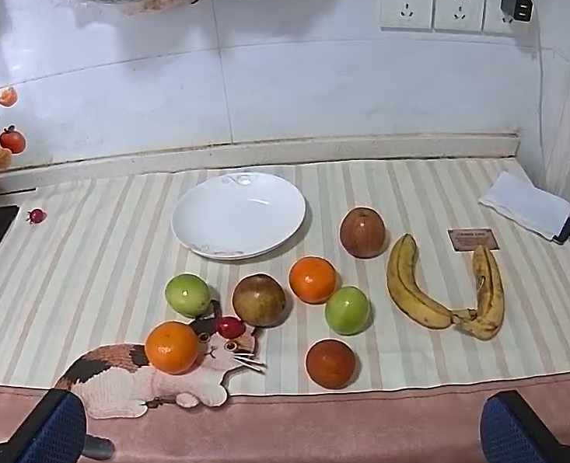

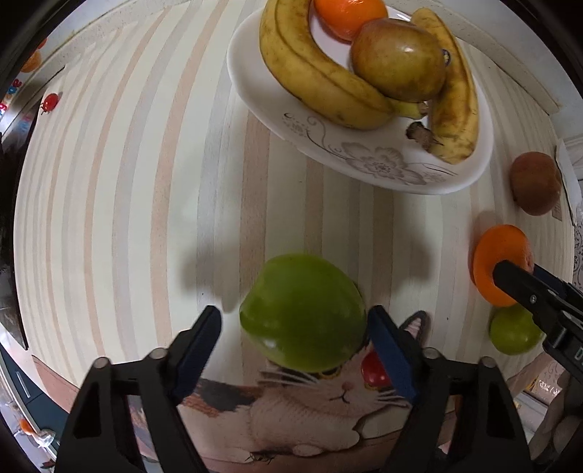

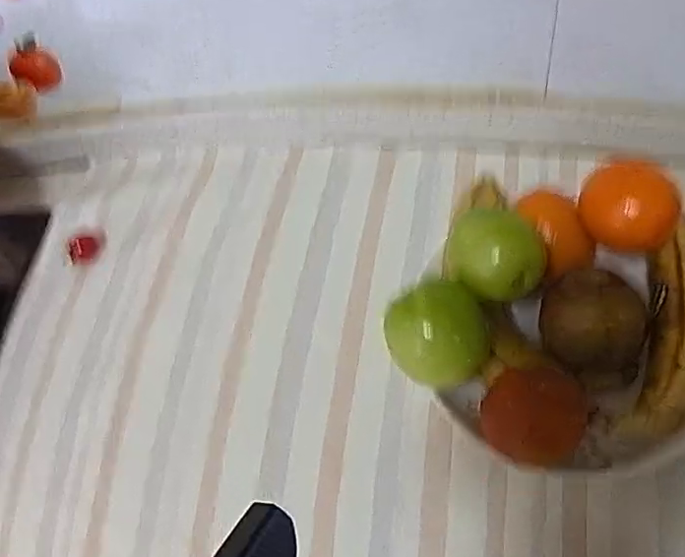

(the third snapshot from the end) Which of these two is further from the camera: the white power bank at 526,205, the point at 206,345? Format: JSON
{"value": "white power bank at 526,205"}

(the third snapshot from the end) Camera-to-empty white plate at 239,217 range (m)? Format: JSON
{"value_m": 0.77}

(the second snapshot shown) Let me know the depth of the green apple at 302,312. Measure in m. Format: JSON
{"value_m": 0.08}

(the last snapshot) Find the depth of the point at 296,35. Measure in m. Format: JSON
{"value_m": 0.43}

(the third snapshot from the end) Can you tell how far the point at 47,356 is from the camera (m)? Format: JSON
{"value_m": 0.59}

